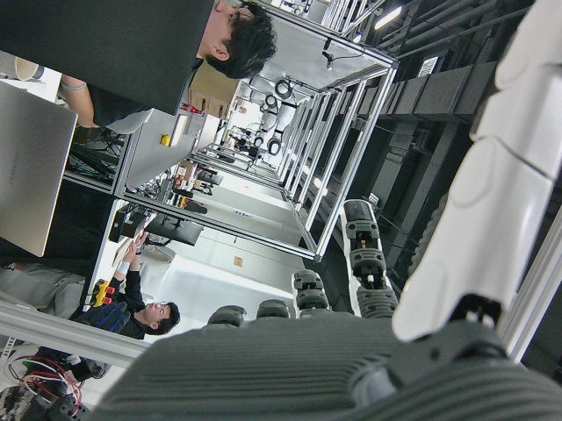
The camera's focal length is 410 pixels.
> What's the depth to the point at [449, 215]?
about 90 mm
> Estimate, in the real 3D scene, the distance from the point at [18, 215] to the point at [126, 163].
about 1382 mm
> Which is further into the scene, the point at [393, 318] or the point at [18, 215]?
the point at [18, 215]
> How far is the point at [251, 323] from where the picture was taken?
about 109 mm
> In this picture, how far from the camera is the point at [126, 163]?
about 2175 mm
